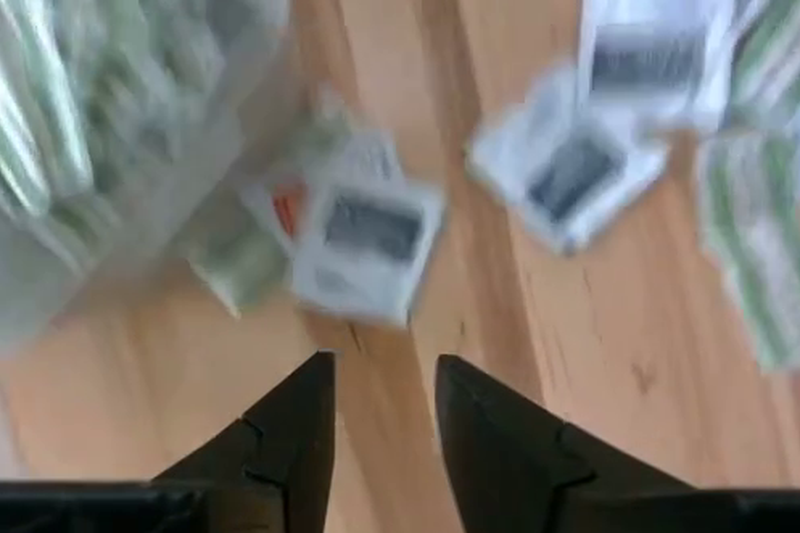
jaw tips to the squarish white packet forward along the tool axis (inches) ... 3.9
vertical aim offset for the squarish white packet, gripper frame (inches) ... up: 0.3
